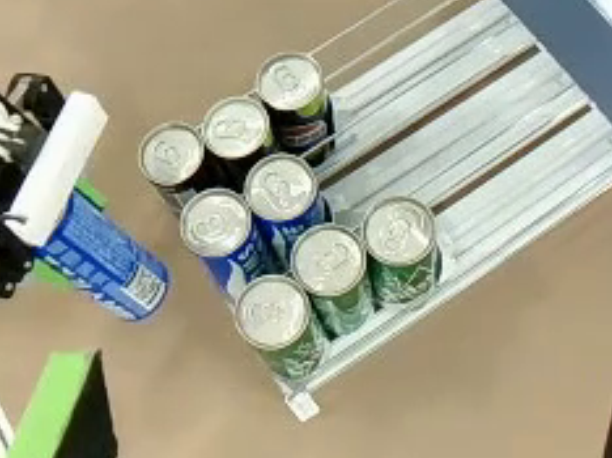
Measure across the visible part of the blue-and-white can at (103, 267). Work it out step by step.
Physical size ≈ 4.6 cm
Edges: (87, 290), (127, 235)
Apparent size = √((127 - 87)² + (290 - 235)²) = 68 px
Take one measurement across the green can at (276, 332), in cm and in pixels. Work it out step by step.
Physical size ≈ 4.6 cm
Edges: (257, 349), (308, 304)
Apparent size = √((308 - 257)² + (349 - 304)²) = 68 px
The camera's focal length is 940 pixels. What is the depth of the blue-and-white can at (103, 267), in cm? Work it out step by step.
Distance = focal length × physical size / apparent size = 940 × 4.6 / 68 = 63.6 cm
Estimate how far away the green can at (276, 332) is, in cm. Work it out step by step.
Distance = focal length × physical size / apparent size = 940 × 4.6 / 68 = 63.6 cm
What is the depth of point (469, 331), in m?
0.75
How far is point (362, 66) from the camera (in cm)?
86.4
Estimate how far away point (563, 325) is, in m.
0.74
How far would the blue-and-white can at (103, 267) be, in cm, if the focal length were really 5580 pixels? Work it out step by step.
Distance = focal length × physical size / apparent size = 5580 × 4.6 / 68 = 377.5 cm
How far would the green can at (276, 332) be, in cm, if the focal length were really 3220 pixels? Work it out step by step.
Distance = focal length × physical size / apparent size = 3220 × 4.6 / 68 = 217.8 cm
